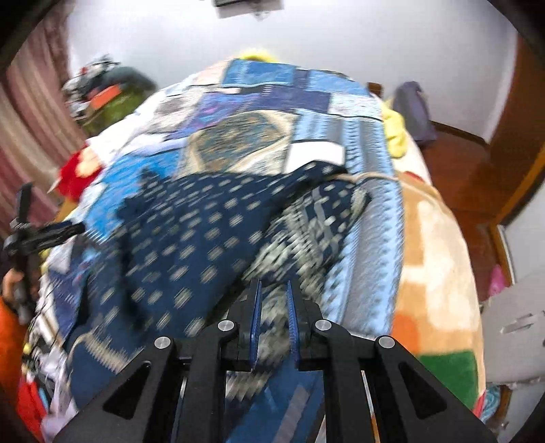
which is deeper the spot at pixel (x=244, y=207) or the spot at pixel (x=388, y=268)
Use a full sentence.

When the spot at pixel (x=244, y=207) and the spot at pixel (x=388, y=268) are compared by camera distance, the farther is the spot at pixel (x=244, y=207).

depth of the spot at pixel (x=349, y=96)
Use a full sentence.

Judging by eye, the spot at pixel (x=349, y=96) is 43.8 cm from the camera.

Is the spot at pixel (x=133, y=77) farther from the camera than the spot at pixel (x=307, y=340)? (Y/N)

Y

Which is farther out, the spot at pixel (x=250, y=354) or the spot at pixel (x=100, y=258)? Use a full sentence.

In terms of distance to the camera, between the spot at pixel (x=250, y=354) and the spot at pixel (x=100, y=258) the larger belongs to the spot at pixel (x=100, y=258).

What's the as-the-crow-flies distance from the spot at pixel (x=244, y=207) to the spot at pixel (x=307, y=340)? Reply in plain English.

Straight-line distance, the spot at pixel (x=244, y=207) to the spot at pixel (x=307, y=340): 19.6 cm.

